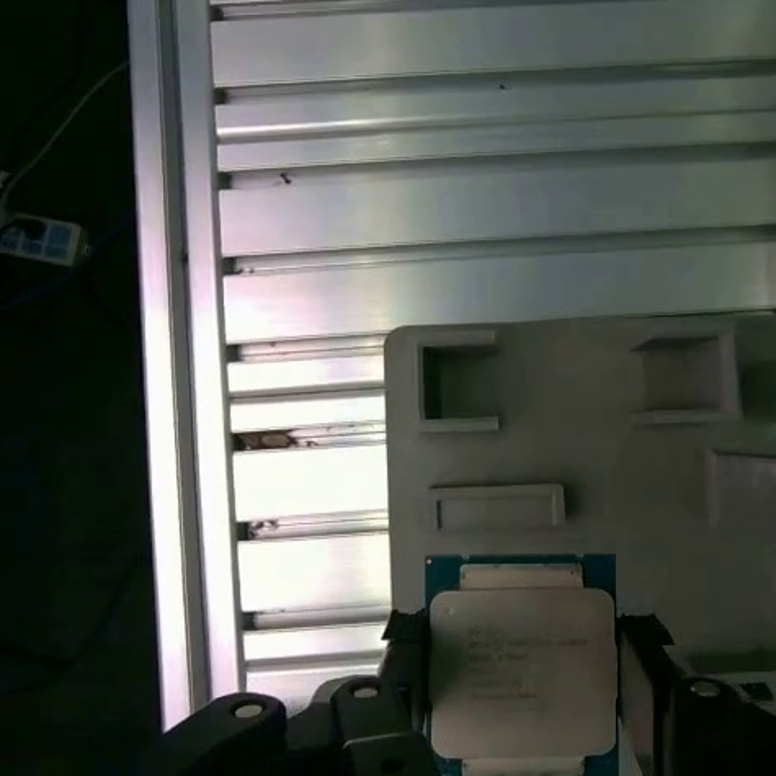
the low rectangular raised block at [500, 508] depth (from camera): 27 cm
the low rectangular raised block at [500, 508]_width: 2 cm
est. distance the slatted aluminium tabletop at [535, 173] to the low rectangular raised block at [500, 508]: 15 cm
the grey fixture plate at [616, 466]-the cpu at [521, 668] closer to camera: the cpu
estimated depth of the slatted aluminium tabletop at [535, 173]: 30 cm
